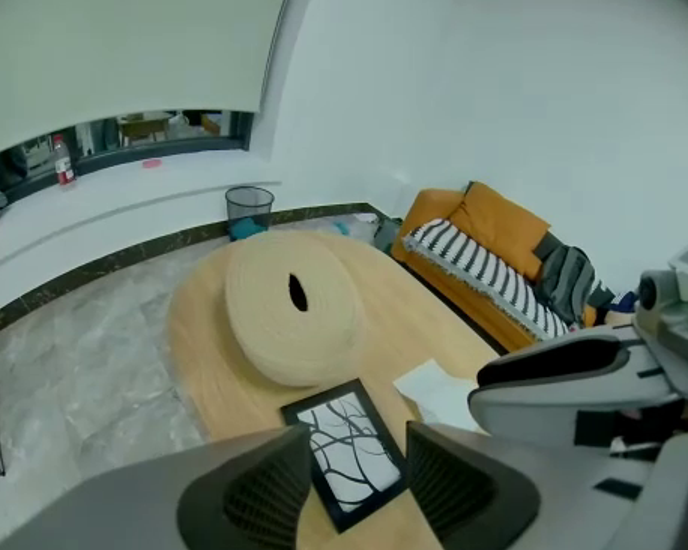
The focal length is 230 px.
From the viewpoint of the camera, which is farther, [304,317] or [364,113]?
[364,113]

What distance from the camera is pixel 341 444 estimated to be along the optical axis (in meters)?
0.209

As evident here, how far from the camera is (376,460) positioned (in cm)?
20.2

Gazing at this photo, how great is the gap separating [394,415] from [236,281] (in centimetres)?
25.9

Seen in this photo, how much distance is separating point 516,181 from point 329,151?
111.4 cm

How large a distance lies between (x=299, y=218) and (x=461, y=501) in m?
1.519

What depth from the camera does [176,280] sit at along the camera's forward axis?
84.8 centimetres

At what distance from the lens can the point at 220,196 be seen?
0.991 m

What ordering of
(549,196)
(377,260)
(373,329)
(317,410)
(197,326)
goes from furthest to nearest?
1. (549,196)
2. (377,260)
3. (373,329)
4. (197,326)
5. (317,410)

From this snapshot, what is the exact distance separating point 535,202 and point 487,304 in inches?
30.96

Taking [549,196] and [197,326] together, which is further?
[549,196]

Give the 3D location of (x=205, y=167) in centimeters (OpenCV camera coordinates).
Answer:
(-62.7, -50.6, 92.6)

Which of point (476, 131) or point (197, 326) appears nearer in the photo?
point (197, 326)

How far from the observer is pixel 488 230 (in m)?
1.114

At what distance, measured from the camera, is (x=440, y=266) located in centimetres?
98.9

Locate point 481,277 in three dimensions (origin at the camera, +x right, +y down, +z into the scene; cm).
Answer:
(59.3, -0.5, 89.0)

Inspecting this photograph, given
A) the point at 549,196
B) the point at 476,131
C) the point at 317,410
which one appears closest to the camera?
the point at 317,410

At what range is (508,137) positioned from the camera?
1.091 metres

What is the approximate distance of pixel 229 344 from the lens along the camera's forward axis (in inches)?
10.79

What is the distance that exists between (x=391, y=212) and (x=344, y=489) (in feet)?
5.916

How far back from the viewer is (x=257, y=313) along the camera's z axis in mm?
223

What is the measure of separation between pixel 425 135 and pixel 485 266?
1051 mm

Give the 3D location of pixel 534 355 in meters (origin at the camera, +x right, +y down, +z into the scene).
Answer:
(0.119, 0.046, 0.109)
